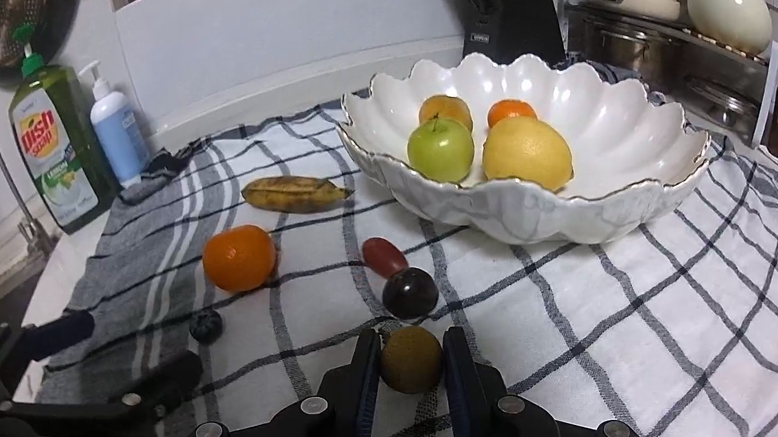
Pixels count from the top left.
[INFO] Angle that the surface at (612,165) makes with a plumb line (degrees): 71
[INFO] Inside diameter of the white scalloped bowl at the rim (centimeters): 27.3
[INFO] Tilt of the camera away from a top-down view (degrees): 53
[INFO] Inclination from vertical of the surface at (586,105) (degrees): 38
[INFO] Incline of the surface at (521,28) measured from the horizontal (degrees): 90
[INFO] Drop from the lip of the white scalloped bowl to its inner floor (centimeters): 6.7
